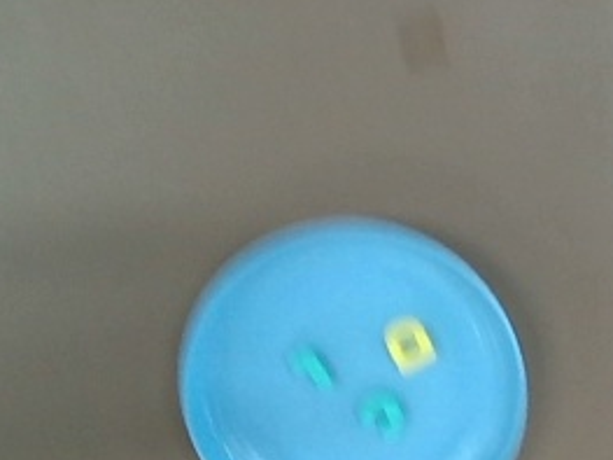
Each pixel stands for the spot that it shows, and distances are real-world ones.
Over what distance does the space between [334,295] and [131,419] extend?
0.486ft

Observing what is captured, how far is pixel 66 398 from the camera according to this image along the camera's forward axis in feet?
1.835

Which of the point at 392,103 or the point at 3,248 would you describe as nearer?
the point at 392,103

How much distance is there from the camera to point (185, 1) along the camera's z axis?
51.4 cm

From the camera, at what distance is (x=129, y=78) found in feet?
1.719

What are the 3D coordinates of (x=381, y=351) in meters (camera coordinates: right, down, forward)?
(0.044, 0.071, 0.523)

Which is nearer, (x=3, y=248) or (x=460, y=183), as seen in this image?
(x=460, y=183)

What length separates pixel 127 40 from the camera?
1.709 feet

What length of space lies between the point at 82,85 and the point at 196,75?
6.3 cm

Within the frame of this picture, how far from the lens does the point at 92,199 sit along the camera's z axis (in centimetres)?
53.7

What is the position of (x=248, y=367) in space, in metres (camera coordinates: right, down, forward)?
(-0.033, 0.081, 0.532)

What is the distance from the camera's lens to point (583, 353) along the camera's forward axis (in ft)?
1.684

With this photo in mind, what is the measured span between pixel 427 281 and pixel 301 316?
0.075 metres

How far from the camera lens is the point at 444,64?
1.640 ft

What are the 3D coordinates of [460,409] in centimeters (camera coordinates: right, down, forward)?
(9.1, 10.6, 52.1)

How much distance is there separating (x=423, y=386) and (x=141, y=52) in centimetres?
24.1

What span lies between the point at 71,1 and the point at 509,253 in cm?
27.2

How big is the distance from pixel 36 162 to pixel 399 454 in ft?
0.871

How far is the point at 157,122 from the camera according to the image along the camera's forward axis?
52.6cm

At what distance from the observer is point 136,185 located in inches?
20.98
